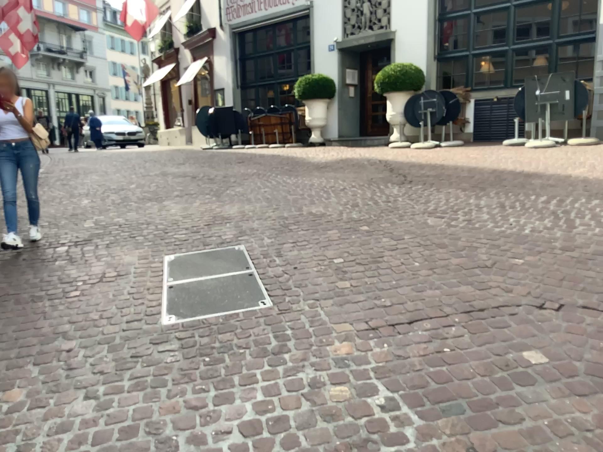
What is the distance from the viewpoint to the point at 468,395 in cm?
207

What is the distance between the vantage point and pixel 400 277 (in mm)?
3332

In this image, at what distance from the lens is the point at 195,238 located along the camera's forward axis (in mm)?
4562

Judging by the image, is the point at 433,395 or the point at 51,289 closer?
the point at 433,395

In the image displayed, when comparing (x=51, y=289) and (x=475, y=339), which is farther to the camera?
(x=51, y=289)

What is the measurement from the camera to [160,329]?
2.82 m

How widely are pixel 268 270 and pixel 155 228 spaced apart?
1767 mm

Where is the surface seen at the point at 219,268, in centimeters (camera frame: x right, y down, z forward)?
(-58, 32, 374)

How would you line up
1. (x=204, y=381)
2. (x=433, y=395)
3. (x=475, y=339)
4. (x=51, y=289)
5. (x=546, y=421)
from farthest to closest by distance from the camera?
(x=51, y=289)
(x=475, y=339)
(x=204, y=381)
(x=433, y=395)
(x=546, y=421)

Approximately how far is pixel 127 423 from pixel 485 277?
2.31 m

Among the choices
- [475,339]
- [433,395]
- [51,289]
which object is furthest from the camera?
[51,289]

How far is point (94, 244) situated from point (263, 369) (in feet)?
9.01

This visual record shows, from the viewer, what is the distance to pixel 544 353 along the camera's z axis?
234 cm

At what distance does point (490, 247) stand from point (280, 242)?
1686 millimetres

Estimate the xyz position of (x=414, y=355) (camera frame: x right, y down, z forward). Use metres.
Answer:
(0.57, 0.62, 2.39)

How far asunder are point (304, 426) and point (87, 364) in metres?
1.20

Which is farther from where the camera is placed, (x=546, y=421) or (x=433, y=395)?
(x=433, y=395)

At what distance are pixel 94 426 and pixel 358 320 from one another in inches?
55.7

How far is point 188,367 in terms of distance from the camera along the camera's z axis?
242 centimetres

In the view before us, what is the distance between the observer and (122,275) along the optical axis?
370cm

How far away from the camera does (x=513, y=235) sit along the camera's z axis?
13.1 feet

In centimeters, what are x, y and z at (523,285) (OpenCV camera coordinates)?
(140, 36, 309)

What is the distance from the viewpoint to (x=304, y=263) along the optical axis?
12.2 ft
